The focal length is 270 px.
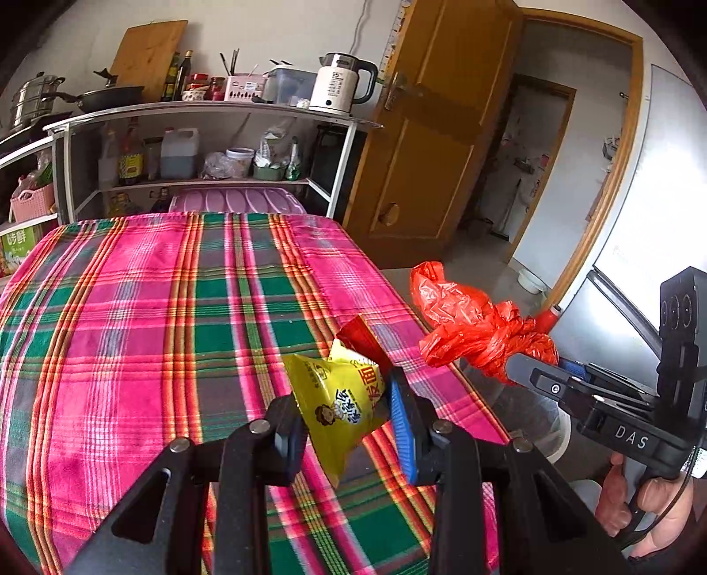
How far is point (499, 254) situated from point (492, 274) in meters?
0.764

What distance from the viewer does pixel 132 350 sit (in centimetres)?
18.1

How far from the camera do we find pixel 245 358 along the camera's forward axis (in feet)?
0.715

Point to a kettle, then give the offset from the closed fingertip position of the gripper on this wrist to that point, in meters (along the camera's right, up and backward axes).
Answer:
[342,84], offset (-0.023, 0.756, -0.548)

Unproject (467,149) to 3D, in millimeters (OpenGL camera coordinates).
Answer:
(632, 829, -1189)

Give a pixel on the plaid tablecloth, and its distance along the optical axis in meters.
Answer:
[154, 309], 0.225 meters

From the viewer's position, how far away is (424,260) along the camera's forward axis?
161.0cm

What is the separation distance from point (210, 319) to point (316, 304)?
11.5 cm

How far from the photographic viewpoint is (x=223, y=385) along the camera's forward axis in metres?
0.190

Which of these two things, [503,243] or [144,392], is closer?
[144,392]

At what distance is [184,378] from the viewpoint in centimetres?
18.3

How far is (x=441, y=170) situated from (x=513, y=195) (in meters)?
2.712

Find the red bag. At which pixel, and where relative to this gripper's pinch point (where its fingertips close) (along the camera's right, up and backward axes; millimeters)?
(477,322), offset (82, 23, -30)

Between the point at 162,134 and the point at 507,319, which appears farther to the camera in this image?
the point at 162,134

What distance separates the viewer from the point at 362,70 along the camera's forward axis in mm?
697

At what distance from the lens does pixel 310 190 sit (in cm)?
120.0

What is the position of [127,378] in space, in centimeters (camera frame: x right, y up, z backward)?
(-17.9, -6.0, -15.9)

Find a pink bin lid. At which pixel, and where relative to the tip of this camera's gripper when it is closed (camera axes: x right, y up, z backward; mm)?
(238, 201), offset (-437, 438, -828)

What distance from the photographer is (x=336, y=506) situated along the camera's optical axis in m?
0.140

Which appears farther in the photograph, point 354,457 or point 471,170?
point 471,170

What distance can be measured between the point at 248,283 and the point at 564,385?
1.000 feet
